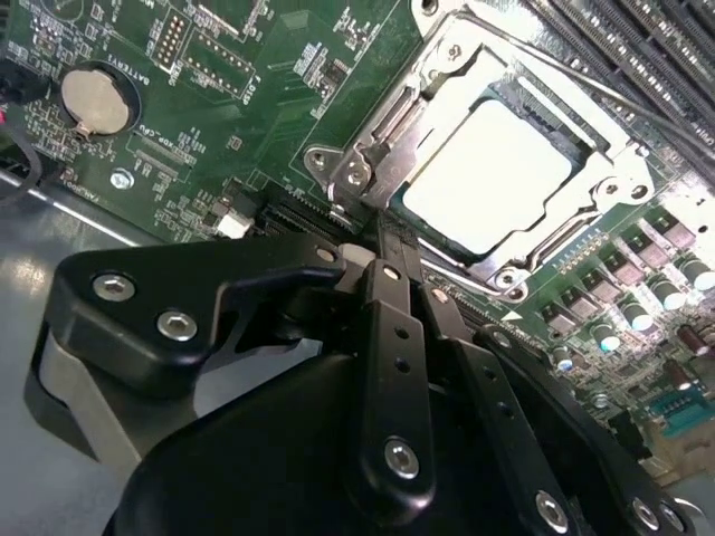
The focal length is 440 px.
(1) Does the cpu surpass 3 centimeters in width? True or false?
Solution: true
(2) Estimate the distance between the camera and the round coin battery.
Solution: roughly 13.4 centimeters
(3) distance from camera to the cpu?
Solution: roughly 14.4 centimeters
